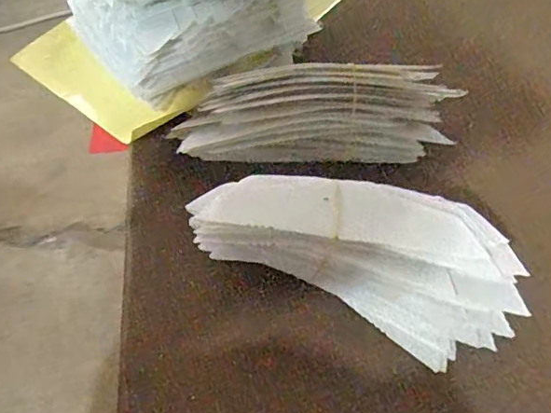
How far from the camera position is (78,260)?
1.239 metres

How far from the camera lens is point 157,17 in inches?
18.71

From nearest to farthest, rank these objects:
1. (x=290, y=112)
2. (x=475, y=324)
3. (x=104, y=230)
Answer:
(x=475, y=324), (x=290, y=112), (x=104, y=230)

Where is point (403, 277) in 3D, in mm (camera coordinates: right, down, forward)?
(82, 45, 361)

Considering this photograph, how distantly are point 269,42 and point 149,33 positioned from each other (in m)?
0.111

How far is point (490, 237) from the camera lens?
0.374 m

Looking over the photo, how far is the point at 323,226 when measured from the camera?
367 mm

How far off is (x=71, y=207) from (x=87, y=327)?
0.333m

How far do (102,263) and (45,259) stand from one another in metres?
0.141

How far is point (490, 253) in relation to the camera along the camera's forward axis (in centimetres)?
36.8

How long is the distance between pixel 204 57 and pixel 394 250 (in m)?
0.248

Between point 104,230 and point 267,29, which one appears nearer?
point 267,29

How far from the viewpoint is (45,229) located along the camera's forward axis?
1288mm

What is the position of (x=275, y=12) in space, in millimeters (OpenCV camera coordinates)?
(0, -179, 492)

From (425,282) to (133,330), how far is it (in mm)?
205

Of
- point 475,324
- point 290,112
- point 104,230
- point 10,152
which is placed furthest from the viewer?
point 10,152

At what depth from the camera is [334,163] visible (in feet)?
1.638

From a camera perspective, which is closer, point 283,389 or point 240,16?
point 283,389

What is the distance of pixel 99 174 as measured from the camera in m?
1.414

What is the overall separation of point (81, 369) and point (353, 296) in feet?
2.724

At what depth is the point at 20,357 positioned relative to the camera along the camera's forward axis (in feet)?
3.636

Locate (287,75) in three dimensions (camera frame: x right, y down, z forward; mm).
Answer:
(10, -110, 451)

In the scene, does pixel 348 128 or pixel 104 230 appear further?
pixel 104 230
